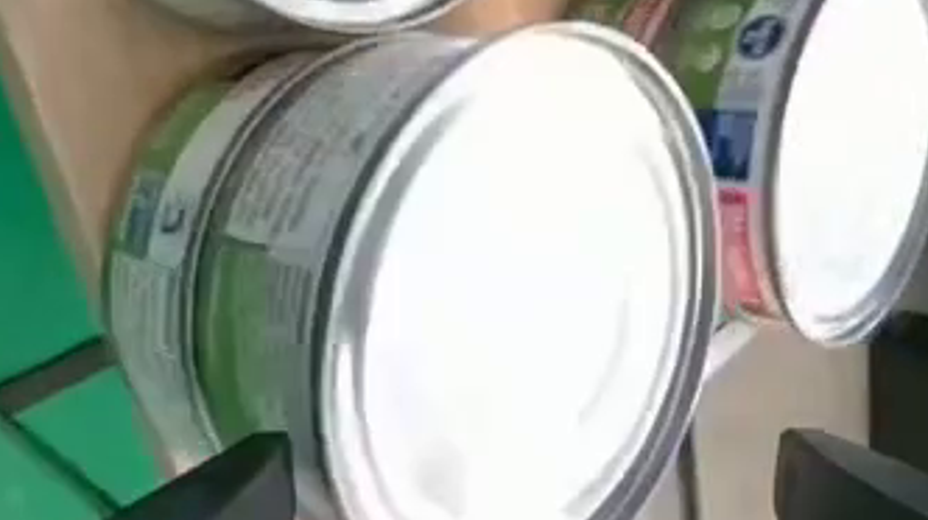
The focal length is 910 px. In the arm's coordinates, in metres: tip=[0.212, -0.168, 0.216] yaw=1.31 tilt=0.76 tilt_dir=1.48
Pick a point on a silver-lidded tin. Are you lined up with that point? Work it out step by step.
Silver-lidded tin: pixel (445, 297)
Going straight down, the gripper lands at: (406, 408)
Offset right in the picture ~ 0.007 m
Offset up in the picture ~ 0.015 m
Picture right, in the arm's axes = (cos(yaw), sin(yaw)) = (cos(1.31), sin(1.31)) = (0.258, 0.966)
Picture up, in the arm's axes = (-sin(yaw), cos(yaw)) = (-0.966, 0.258)
Move = offset right * picture right + offset up * picture up = 0.007 * (0.258, 0.966) + 0.015 * (-0.966, 0.258) = (-0.013, 0.011) m
Target = tip + move = (0.212, -0.168) + (-0.013, 0.011) = (0.199, -0.157) m
Distance to move = sqrt((-0.013)**2 + 0.011**2) = 0.017 m
Lined up (within 0.02 m)? 0.017 < 0.02, so yes
